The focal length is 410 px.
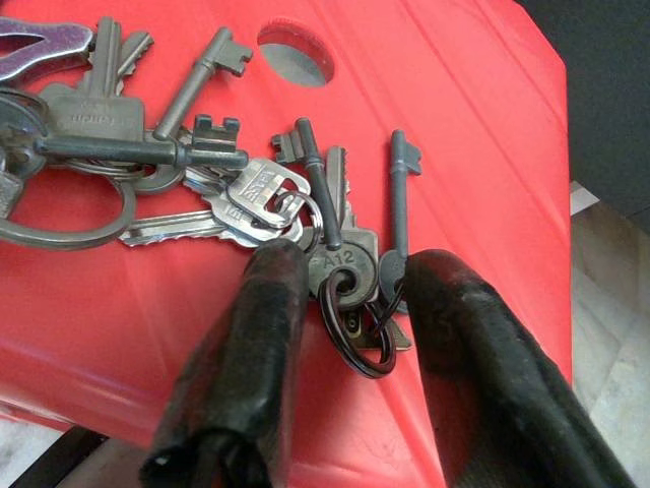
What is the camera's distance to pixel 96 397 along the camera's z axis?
0.291ft

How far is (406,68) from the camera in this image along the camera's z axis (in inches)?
6.41

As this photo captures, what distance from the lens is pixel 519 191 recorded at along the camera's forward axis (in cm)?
15.9

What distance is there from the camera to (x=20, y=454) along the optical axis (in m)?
0.406

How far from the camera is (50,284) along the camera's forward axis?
89mm

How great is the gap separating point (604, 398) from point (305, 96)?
0.864 m

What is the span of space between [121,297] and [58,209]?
0.095ft

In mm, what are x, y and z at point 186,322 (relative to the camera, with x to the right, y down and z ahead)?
(-30, 18, 89)

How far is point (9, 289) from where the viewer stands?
80mm

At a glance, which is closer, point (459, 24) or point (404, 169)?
point (404, 169)

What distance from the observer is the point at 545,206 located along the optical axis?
161 millimetres

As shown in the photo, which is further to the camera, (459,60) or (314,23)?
(459,60)

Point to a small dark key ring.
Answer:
[355,325]

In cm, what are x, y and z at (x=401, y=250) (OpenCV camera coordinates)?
(2.4, 0.3, 12.6)

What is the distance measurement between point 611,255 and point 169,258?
1.080m

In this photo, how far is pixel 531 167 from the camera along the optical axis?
16.9 cm

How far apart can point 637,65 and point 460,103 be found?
37.4 centimetres

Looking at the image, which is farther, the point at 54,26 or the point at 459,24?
the point at 459,24
